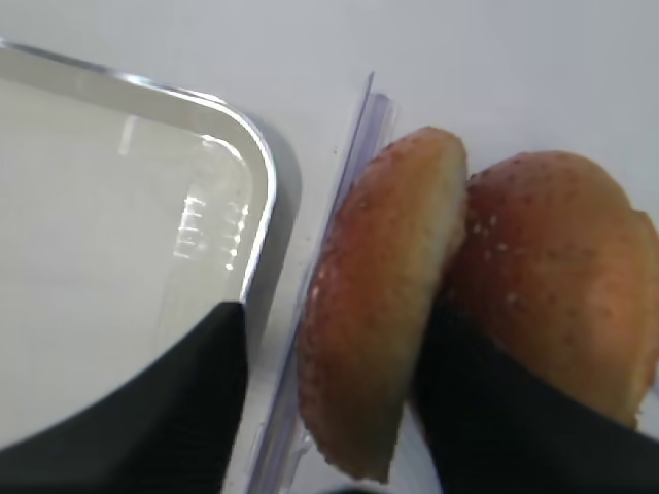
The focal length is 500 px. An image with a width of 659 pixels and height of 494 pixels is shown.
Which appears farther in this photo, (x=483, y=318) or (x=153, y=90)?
(x=153, y=90)

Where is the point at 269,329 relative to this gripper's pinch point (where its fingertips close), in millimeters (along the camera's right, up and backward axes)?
(-23, -12, -66)

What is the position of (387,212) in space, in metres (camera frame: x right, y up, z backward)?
(0.011, 0.004, -0.104)

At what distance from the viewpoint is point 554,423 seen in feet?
0.228

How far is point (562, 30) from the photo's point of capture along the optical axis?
188 mm

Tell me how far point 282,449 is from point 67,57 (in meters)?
0.157

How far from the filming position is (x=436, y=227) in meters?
0.103

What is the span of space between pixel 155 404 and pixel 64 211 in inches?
5.34

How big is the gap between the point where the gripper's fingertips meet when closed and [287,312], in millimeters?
68

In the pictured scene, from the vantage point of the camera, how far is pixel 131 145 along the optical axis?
0.185m

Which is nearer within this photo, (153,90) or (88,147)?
(153,90)

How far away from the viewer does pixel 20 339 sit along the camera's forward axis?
184 millimetres

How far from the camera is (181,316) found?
0.187 metres

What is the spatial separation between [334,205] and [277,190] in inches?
0.86

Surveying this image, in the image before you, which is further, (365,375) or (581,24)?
(581,24)

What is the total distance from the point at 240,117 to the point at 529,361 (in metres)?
0.112

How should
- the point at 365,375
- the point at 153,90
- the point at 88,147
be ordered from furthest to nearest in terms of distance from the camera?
the point at 88,147 > the point at 153,90 > the point at 365,375

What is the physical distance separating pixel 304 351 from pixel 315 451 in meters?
0.099

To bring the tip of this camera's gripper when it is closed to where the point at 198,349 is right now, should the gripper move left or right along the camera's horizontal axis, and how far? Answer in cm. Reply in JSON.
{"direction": "left", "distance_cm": 2.4}

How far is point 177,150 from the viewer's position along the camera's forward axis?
186mm

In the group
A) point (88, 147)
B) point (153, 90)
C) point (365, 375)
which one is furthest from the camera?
point (88, 147)

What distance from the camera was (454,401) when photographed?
0.094 meters

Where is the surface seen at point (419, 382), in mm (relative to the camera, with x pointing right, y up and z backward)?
(20, -35, -117)

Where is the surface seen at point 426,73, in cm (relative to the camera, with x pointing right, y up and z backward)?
(3.5, 5.9, -18.9)

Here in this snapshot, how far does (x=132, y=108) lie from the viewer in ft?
0.597

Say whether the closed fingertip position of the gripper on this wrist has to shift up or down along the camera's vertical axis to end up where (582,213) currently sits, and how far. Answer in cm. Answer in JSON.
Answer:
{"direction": "up", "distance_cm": 2.9}
